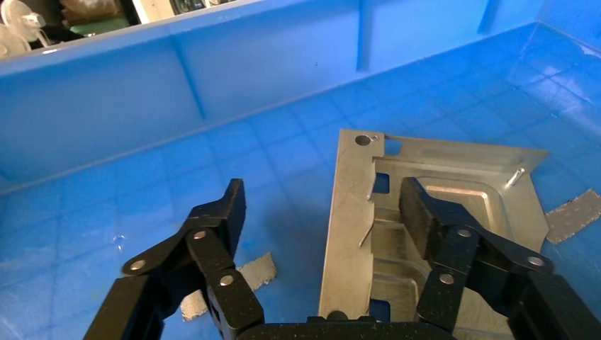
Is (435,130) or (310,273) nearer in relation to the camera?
(310,273)

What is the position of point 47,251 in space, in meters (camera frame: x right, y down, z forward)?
(-0.184, 0.056, 0.221)

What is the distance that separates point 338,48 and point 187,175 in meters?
0.18

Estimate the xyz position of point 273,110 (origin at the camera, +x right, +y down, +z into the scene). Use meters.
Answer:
(-0.028, -0.063, 0.309)

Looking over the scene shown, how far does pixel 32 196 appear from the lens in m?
0.26

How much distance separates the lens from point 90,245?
0.22 meters

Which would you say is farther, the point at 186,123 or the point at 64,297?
the point at 186,123

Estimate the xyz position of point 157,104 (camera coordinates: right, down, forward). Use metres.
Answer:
(-0.122, -0.059, 0.260)

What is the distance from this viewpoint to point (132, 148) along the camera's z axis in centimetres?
28.0

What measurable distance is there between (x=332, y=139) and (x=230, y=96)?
0.10 metres

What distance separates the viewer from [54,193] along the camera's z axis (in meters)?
0.26

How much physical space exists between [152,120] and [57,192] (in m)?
0.10

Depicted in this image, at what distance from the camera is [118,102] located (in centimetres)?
24.6

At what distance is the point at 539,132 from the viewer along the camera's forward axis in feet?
0.90

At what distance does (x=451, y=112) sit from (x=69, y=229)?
0.34m

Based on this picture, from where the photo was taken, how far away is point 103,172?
268 millimetres

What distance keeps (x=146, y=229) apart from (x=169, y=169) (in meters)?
0.06

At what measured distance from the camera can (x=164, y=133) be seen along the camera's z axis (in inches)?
11.11

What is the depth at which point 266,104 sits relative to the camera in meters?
0.31

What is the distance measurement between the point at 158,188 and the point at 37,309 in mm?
107

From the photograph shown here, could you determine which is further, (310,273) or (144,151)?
(144,151)
